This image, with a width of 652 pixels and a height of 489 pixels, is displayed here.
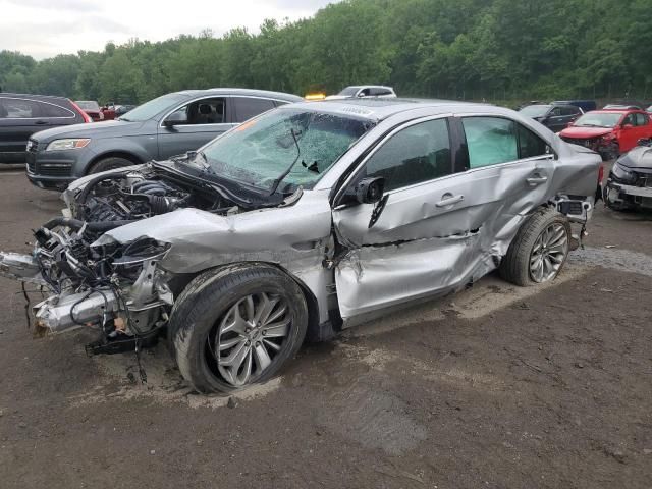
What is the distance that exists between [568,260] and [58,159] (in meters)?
6.65

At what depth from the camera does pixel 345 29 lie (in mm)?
47312

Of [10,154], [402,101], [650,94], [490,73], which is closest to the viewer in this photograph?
[402,101]

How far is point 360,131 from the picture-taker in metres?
3.69

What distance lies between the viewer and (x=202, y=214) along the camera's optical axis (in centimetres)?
299

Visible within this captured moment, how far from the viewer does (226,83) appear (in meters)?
68.2

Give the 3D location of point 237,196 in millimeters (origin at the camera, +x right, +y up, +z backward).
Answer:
(-564, 310, -3402)

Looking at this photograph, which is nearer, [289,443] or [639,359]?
[289,443]

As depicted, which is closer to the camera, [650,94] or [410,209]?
[410,209]

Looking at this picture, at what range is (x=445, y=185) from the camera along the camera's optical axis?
153 inches

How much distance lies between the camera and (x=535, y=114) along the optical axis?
18875mm

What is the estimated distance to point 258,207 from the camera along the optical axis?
3230mm

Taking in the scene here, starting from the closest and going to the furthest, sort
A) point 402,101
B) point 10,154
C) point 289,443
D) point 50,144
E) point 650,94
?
point 289,443 → point 402,101 → point 50,144 → point 10,154 → point 650,94

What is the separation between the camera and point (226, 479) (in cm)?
251

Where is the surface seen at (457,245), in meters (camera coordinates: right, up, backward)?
(1.02, 0.00, -4.11)

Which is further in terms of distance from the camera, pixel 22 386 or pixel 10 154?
pixel 10 154

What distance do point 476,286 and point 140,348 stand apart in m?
3.12

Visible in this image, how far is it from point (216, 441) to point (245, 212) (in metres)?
1.30

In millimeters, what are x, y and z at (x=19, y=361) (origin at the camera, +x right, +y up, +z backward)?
(-2025, -772, -3514)

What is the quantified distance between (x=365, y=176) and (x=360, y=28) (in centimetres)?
4744

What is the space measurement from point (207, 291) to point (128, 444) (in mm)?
871

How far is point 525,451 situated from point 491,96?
60270 mm

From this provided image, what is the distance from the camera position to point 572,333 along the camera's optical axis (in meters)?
4.10
